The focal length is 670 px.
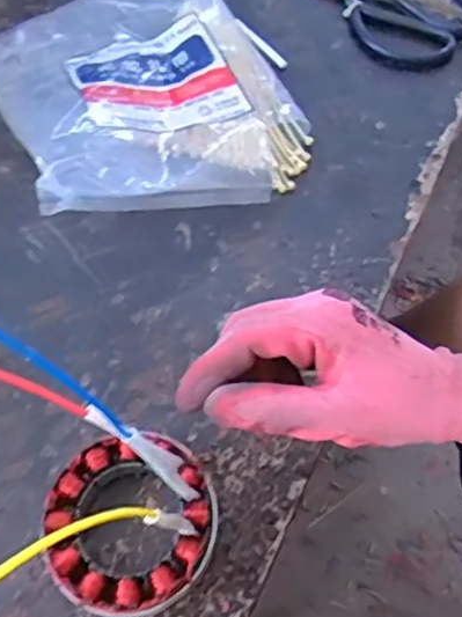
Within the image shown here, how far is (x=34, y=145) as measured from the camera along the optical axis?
0.43m

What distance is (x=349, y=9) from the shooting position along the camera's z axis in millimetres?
541

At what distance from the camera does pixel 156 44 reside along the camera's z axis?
521mm

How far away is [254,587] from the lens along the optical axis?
35.6cm

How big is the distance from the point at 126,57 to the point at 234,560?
36.6 cm

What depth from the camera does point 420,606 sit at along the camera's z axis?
0.86 m

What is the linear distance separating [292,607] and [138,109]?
66.0 cm

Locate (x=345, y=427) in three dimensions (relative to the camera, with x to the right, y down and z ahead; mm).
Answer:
(51, 53, 304)

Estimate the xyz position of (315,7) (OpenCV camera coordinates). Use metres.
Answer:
(0.071, -0.254, 0.552)

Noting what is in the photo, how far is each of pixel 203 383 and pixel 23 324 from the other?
167 mm

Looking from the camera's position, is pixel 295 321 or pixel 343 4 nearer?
pixel 295 321

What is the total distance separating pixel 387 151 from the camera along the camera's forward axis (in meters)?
0.49

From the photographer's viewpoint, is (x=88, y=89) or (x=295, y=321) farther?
(x=88, y=89)

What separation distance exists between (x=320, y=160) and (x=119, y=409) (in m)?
0.22

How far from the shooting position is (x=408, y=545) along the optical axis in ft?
2.90

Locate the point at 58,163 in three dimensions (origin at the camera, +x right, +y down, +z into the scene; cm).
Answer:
(-10.4, -8.7, 40.1)

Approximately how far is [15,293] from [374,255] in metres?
0.24

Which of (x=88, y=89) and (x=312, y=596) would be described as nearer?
(x=88, y=89)

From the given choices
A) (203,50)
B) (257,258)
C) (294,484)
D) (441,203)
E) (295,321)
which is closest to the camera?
(295,321)

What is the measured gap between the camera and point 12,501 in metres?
0.38

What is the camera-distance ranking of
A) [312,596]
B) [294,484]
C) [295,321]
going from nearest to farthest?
[295,321] → [294,484] → [312,596]

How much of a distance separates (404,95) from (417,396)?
0.29m

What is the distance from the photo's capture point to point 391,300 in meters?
1.03
